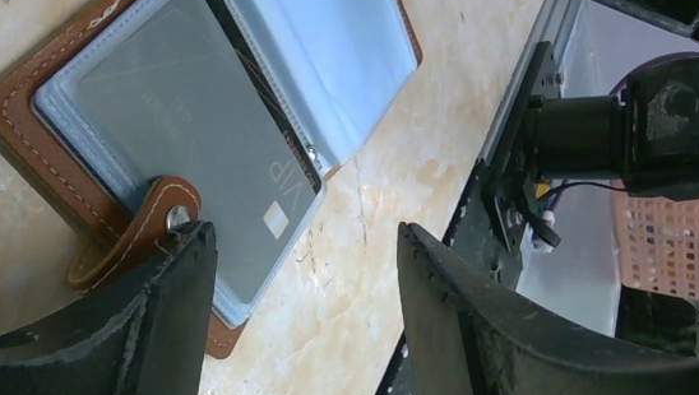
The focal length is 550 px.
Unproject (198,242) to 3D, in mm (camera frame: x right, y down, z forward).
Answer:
(-35, 10, 127)

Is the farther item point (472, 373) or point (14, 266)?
point (14, 266)

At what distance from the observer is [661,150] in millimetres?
357

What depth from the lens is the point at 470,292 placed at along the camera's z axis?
0.10 m

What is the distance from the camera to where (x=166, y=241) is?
0.14 m

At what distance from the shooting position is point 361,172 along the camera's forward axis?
24.5cm

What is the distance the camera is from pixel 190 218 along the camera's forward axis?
14.6 centimetres

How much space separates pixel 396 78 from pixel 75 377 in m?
0.20

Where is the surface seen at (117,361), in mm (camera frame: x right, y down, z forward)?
(-31, 22, 72)

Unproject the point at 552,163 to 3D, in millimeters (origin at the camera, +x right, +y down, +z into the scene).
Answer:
(149, -26, 419)

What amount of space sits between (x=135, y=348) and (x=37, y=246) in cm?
5.9

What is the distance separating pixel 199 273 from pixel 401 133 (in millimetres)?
169

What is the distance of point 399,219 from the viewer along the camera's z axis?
0.912 feet

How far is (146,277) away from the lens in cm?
10.2

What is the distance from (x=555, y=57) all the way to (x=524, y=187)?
20.3 centimetres

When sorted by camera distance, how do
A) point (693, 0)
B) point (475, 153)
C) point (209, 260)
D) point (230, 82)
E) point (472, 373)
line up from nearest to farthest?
point (472, 373), point (209, 260), point (230, 82), point (693, 0), point (475, 153)

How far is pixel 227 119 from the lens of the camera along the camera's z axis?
0.16 metres

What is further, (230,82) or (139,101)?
(230,82)

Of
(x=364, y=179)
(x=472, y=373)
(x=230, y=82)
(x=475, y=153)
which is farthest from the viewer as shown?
(x=475, y=153)

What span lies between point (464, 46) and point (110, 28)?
0.26 meters

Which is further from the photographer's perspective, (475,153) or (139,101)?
(475,153)

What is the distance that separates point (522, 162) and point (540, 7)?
170 millimetres

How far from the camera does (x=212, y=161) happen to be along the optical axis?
15.5 centimetres
